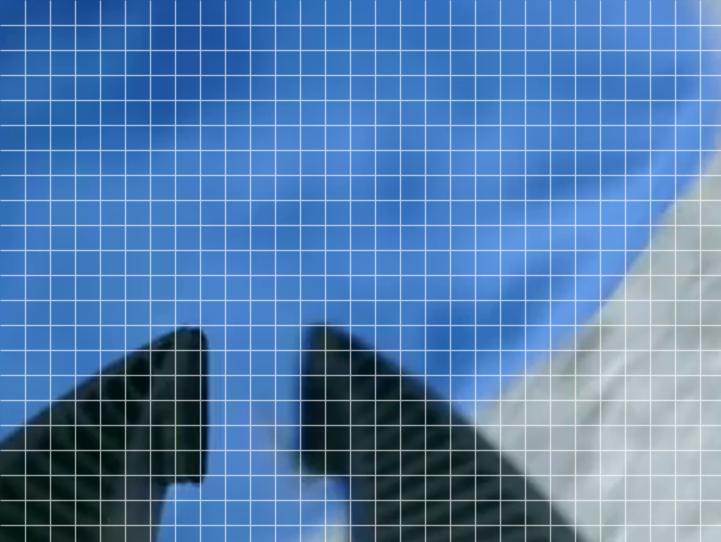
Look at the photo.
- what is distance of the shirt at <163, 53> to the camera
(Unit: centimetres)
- I'd estimate 21.7cm.
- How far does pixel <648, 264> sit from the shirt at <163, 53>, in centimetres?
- It's about 12.9cm.
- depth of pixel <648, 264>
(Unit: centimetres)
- 24.4cm or so.
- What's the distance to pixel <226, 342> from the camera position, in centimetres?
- Roughly 21.6cm from the viewpoint.
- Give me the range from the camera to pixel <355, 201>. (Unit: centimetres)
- Somewhere near 22.3cm.
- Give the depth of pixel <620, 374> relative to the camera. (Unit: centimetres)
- That's 24.1cm.
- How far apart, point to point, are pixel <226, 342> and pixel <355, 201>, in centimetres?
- It comes to 4.4cm.
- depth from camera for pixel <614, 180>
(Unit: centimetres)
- 23.5cm from the camera.
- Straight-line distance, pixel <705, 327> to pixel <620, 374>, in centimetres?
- Around 2.5cm, point to point.
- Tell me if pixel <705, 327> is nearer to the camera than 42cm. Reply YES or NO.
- YES
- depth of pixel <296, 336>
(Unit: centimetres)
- I'd estimate 21.9cm.
